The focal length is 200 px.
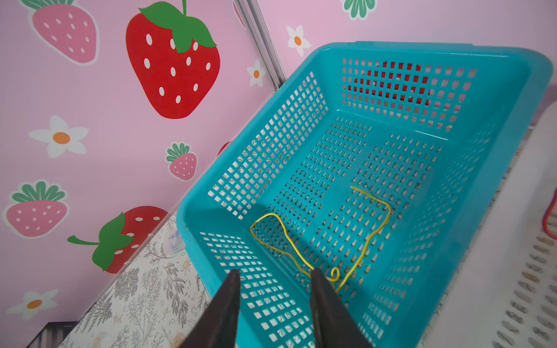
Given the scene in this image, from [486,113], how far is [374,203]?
146 mm

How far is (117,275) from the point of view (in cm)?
45.9

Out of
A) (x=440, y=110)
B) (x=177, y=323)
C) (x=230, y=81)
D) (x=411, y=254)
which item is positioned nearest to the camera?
(x=411, y=254)

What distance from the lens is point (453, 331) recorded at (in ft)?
0.583

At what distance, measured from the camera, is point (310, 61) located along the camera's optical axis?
0.318m

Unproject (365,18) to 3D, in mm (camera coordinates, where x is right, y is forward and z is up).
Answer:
(139, 299, 216)

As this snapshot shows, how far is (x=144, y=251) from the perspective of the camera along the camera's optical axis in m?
0.397

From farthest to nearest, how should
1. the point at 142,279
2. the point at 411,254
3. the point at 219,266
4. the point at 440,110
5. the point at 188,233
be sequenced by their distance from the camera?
the point at 142,279 > the point at 440,110 > the point at 188,233 > the point at 219,266 > the point at 411,254

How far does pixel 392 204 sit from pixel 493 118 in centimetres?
12.5

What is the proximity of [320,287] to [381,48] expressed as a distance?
0.301 m

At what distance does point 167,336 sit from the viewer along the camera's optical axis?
290 mm

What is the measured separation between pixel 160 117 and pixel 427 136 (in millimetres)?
469

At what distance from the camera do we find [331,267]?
246mm

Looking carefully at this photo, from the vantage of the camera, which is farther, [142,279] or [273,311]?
[142,279]

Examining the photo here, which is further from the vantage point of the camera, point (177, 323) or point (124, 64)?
point (124, 64)

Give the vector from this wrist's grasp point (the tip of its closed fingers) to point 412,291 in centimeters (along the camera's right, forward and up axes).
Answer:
(9.5, 3.8, -2.7)

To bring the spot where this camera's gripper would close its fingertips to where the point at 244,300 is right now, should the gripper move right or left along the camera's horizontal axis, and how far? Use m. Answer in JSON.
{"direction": "left", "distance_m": 0.028}

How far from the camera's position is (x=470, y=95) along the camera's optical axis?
223mm

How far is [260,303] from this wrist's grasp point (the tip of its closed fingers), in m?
0.122

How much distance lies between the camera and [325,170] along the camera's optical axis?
0.321 metres

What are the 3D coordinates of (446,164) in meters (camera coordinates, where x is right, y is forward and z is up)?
(0.216, 0.246, 0.005)

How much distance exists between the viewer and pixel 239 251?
0.258 m

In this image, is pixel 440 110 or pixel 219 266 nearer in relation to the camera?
pixel 219 266

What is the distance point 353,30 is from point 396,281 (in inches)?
13.59

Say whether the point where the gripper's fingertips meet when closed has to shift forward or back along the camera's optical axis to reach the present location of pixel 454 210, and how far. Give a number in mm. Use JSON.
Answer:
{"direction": "forward", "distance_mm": 54}

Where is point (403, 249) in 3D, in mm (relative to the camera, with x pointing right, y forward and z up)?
(138, 210, -81)

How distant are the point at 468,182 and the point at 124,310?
0.512 m
